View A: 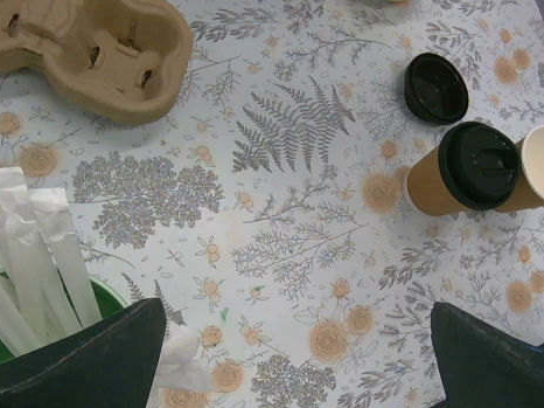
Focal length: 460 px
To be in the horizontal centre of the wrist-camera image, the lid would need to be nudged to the left.
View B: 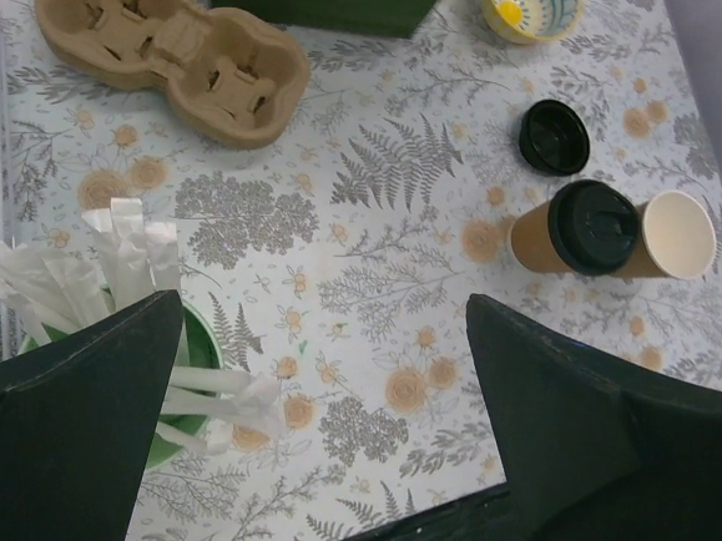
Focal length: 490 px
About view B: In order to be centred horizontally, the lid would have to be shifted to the left.
